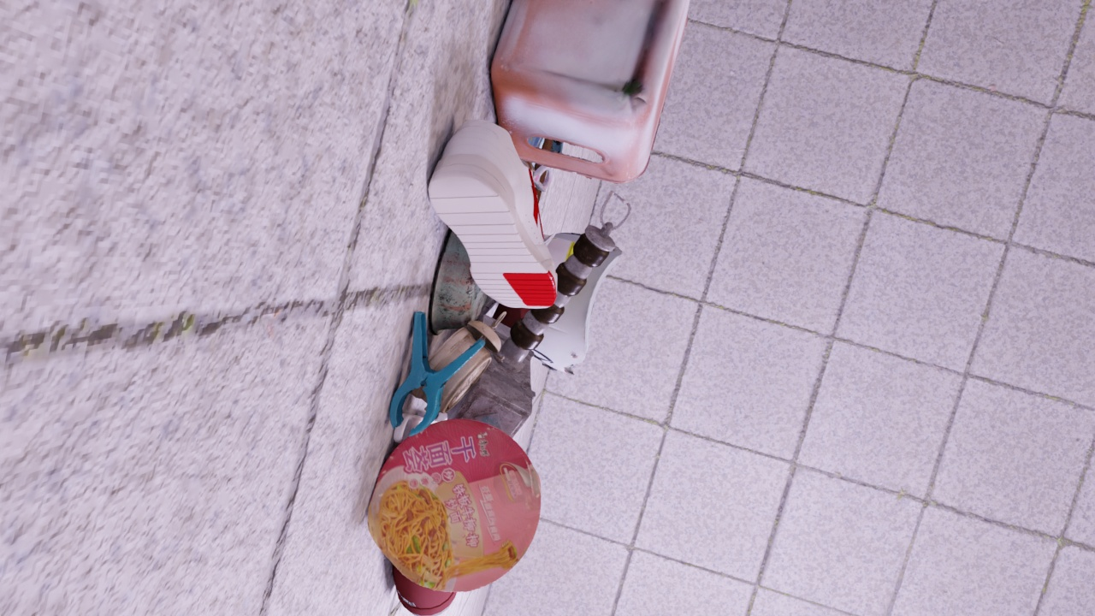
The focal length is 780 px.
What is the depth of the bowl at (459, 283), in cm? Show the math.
Opposite edges: (451, 230), (451, 329)
True size across the view: about 11.2 cm
Size in pixels = 329 - 230 = 99 px
Distance from the camera = focal length * true size / size in pixels = 780 * 11.2 / 99 = 88.2 cm
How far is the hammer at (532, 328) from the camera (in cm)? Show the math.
Opposite edges: (612, 192), (507, 434)
True size across the view: about 31.1 cm
Size in pixels = sqrt((612 - 507)^2 + (434 - 192)^2) = 264 px
Distance from the camera = focal length * true size / size in pixels = 780 * 31.1 / 264 = 91.9 cm
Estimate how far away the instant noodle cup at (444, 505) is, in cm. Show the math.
Opposite edges: (368, 504), (541, 503)
True size across the view: about 18.9 cm
Size in pixels = sqrt((541 - 368)^2 + (504 - 503)^2) = 173 px
Distance from the camera = focal length * true size / size in pixels = 780 * 18.9 / 173 = 85.2 cm
